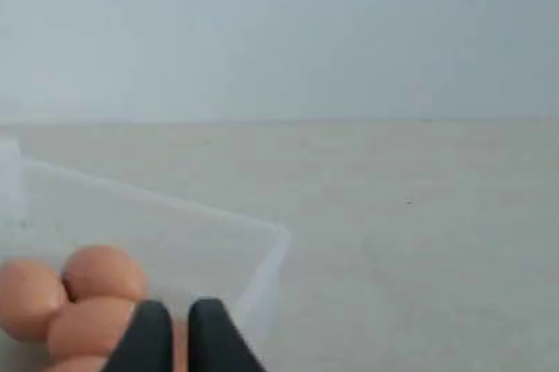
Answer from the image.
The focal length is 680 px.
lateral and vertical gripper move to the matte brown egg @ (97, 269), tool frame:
4.8 centimeters left, 12.5 centimeters down
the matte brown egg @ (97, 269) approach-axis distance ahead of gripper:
25.1 centimeters
